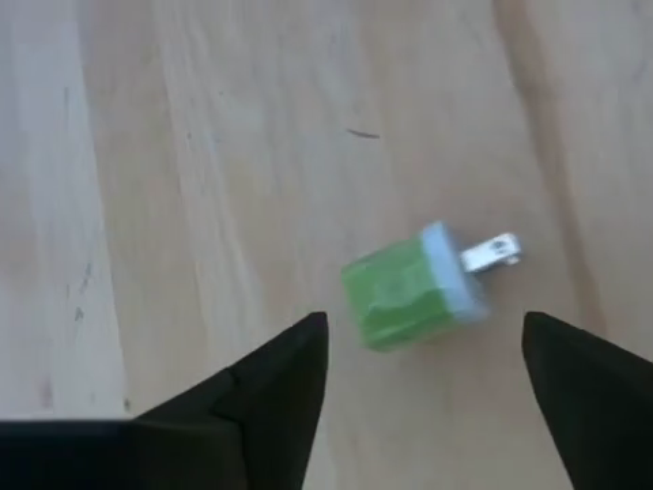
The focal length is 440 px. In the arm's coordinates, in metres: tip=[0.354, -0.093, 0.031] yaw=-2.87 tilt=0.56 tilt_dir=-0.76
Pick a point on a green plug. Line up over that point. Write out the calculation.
Green plug: at (407, 290)
Spot straight below the gripper: (433, 324)
Error right in the image ≈ -0.008 m
Error up in the image ≈ 0.009 m
Image right, in the arm's axes = (cos(yaw), sin(yaw)) = (cos(-2.87), sin(-2.87)) = (-0.963, -0.268)
Image up, in the arm's axes = (-sin(yaw), cos(yaw)) = (0.268, -0.963)
Move = error right · image right + error up · image up = -0.008 · (-0.963, -0.268) + 0.009 · (0.268, -0.963) = (0.010, -0.007) m
New position = tip + move = (0.354, -0.093) + (0.010, -0.007) = (0.364, -0.100) m
Distance to move = √(0.010² + (-0.007)²) = 0.012 m
Lined up to begin with (within 0.02 m)? 0.012 < 0.02, so yes
